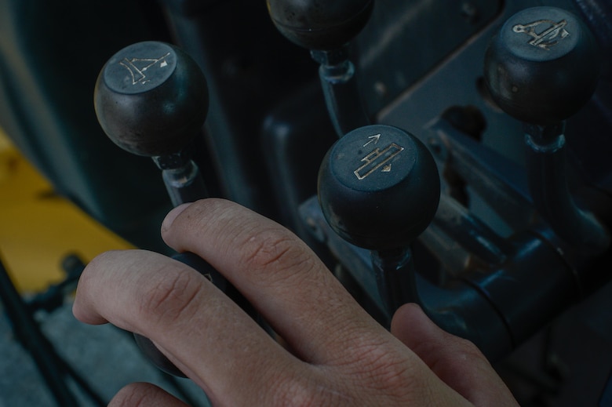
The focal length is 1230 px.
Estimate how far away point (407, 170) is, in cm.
40.1
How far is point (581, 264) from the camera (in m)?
0.503
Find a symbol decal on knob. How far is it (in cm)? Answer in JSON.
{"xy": [545, 34], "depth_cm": 42.6}
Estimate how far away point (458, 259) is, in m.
0.534
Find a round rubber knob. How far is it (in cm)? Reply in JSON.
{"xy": [378, 187], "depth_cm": 39.9}
